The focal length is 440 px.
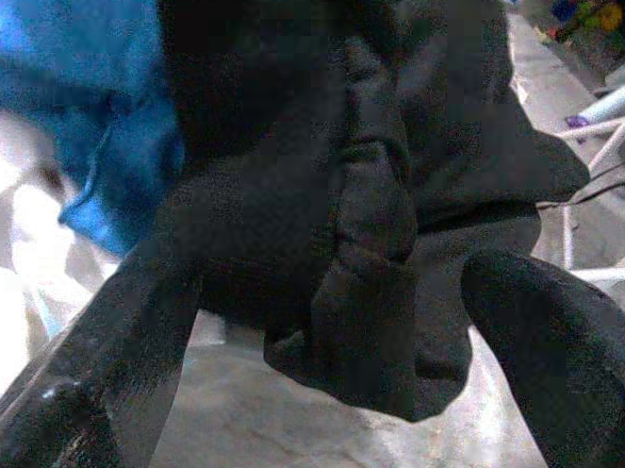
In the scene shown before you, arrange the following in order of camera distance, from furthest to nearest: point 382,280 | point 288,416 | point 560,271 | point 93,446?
point 288,416 → point 382,280 → point 560,271 → point 93,446

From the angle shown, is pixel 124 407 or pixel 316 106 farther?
pixel 316 106

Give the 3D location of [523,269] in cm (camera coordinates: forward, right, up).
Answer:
(8.5, 4.2, -0.7)

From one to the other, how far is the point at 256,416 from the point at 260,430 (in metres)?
0.024

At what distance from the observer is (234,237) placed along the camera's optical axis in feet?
0.375

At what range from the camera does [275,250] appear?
4.57 inches

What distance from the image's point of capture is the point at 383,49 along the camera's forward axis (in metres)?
0.122

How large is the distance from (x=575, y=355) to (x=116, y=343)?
0.224ft

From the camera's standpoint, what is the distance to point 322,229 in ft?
0.388

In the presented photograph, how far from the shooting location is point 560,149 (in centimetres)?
28.6

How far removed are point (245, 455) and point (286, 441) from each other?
0.074 meters

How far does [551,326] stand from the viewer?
0.239 feet

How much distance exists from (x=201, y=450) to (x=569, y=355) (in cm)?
75.0

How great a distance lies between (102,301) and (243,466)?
0.750 m

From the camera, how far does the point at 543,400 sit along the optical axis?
2.97 inches

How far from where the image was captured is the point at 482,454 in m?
0.842

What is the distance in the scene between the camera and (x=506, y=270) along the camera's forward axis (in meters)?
0.090

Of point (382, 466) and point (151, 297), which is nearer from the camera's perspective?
point (151, 297)

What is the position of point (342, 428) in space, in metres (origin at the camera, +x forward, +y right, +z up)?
(0.782, 0.054, -0.353)

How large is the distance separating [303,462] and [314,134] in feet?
2.474

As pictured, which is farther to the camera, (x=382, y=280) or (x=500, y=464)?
(x=500, y=464)

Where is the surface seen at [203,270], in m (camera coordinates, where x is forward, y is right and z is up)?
(0.114, -0.028, -0.010)

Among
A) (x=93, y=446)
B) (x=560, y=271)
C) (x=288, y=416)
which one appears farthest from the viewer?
(x=288, y=416)
